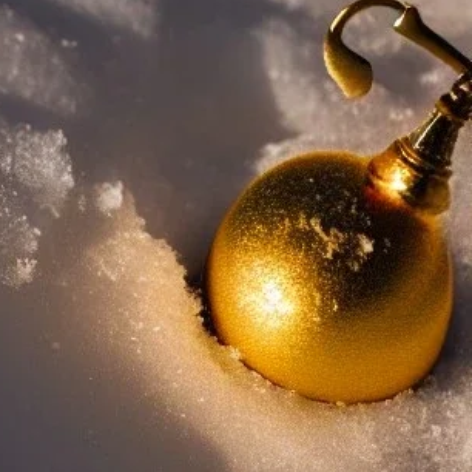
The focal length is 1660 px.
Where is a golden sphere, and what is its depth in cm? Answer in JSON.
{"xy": [329, 283], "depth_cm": 38.8}
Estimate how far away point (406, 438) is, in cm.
40.5
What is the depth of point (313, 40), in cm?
46.2
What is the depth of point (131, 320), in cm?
40.6
